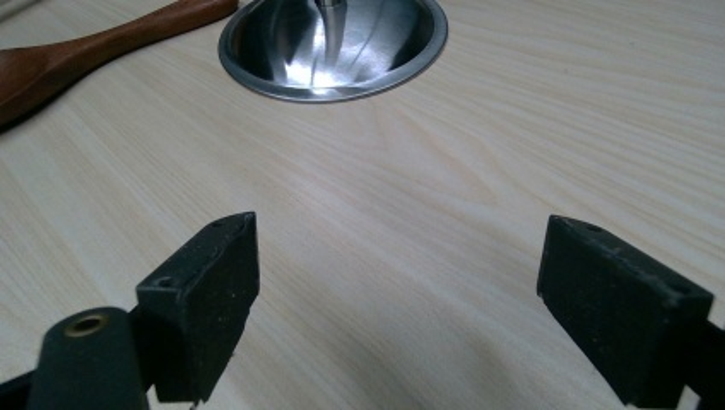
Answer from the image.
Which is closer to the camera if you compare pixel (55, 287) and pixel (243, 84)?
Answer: Between pixel (55, 287) and pixel (243, 84), the one closer to the camera is pixel (55, 287).
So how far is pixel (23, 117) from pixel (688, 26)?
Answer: The real-world distance between pixel (23, 117) and pixel (688, 26) is approximately 394 mm.
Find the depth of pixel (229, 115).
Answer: Measured from the camera, pixel (229, 115) is 202 mm away.
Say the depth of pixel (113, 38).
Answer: Pixel (113, 38) lies at roughly 232 mm from the camera.
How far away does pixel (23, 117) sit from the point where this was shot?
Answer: The camera is separated from pixel (23, 117) by 213 mm.
